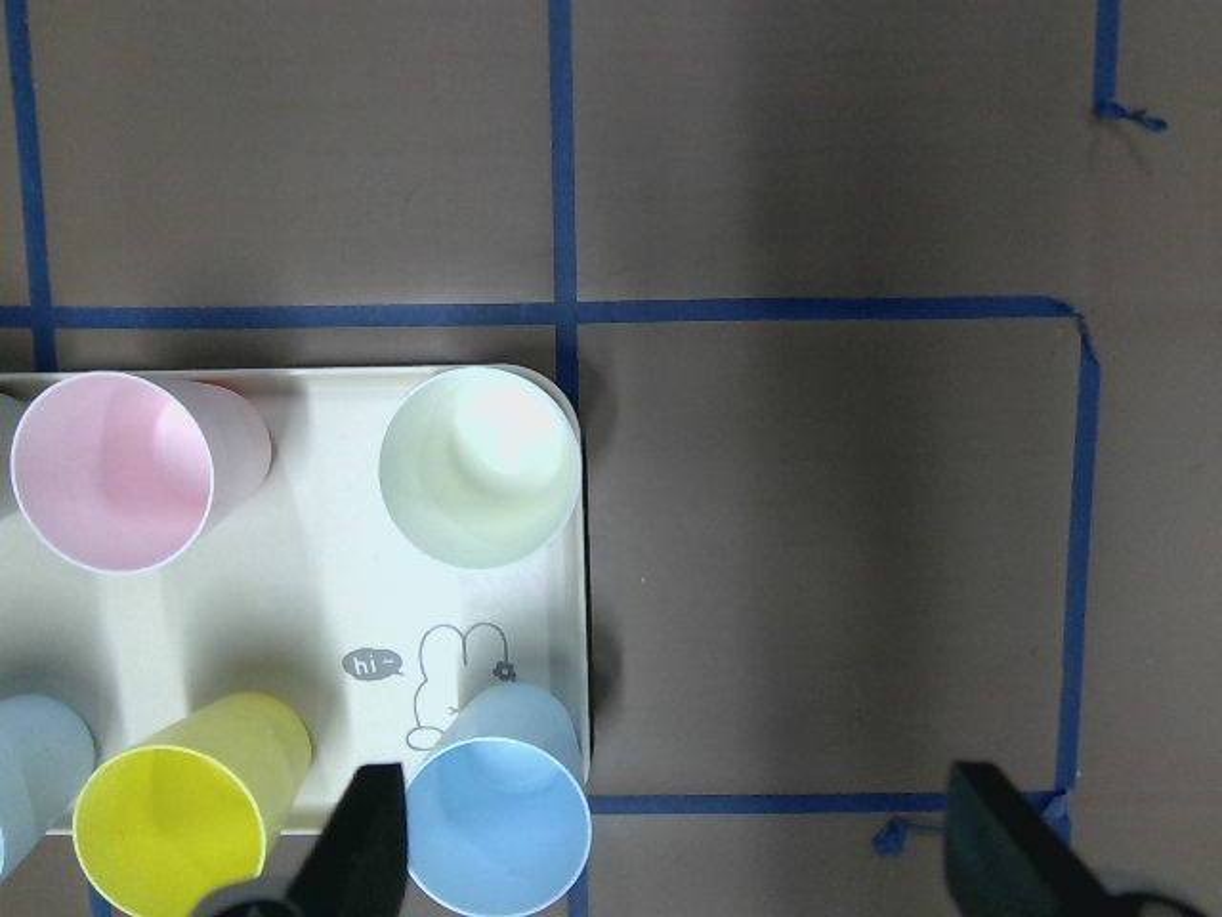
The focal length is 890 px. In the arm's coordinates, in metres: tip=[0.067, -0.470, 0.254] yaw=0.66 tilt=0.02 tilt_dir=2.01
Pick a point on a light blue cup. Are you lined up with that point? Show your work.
Light blue cup: at (501, 841)
Going straight down, the gripper lands at: (644, 532)
Offset right in the picture ~ -0.066 m
Offset up in the picture ~ -0.129 m
Picture right, in the arm's axes = (cos(yaw), sin(yaw)) = (cos(0.66), sin(0.66)) = (0.790, 0.613)
Picture up, in the arm's axes = (-sin(yaw), cos(yaw)) = (-0.613, 0.790)
Move = offset right * picture right + offset up * picture up = -0.066 * (0.790, 0.613) + (-0.129) * (-0.613, 0.790) = (0.027, -0.142) m
Goal = tip + move = (0.067, -0.470) + (0.027, -0.142) = (0.094, -0.612) m
Length of the move = sqrt(0.027**2 + (-0.142)**2) = 0.145 m
Lined up (within 0.02 m)? 0.145 >= 0.02, so no
